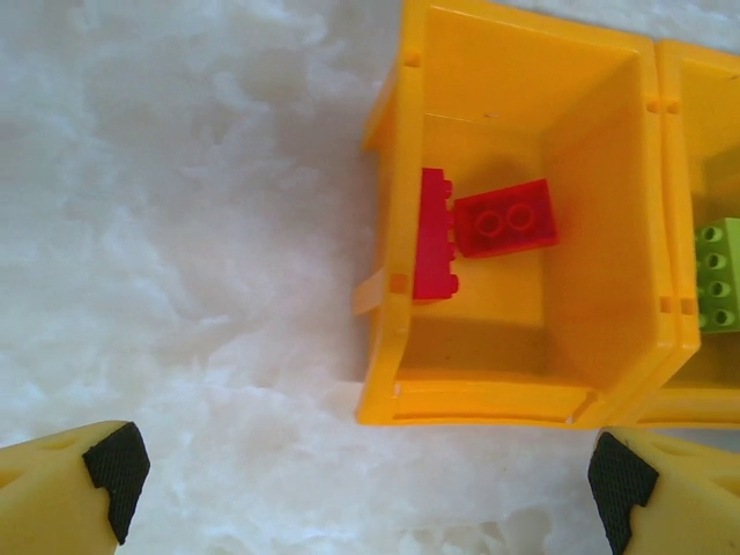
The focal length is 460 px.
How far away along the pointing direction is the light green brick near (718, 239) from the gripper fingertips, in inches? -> 6.9
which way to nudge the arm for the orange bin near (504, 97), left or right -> right
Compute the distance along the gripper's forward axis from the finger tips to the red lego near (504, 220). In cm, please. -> 15.8
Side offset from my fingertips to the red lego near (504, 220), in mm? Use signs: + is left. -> -72
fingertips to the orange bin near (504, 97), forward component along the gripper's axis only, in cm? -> 19.3
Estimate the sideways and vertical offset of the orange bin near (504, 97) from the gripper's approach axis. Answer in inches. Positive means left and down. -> [-2.9, -2.1]
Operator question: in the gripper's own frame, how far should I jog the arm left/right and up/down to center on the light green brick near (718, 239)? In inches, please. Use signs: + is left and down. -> [-8.0, 0.8]
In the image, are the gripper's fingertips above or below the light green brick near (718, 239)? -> below
